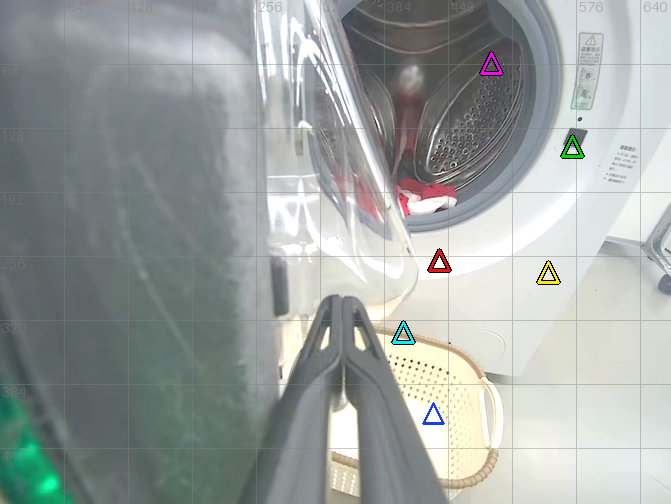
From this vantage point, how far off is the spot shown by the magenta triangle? Approx. 24.2 in.
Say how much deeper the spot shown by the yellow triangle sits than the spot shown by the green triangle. Approx. 3.3 in.
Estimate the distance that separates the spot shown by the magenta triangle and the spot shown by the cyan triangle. Approx. 19.8 in.
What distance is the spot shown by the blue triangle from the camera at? Approx. 22.3 in.
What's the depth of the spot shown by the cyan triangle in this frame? Approx. 21.3 in.
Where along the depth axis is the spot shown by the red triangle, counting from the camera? Approx. 19.9 in.
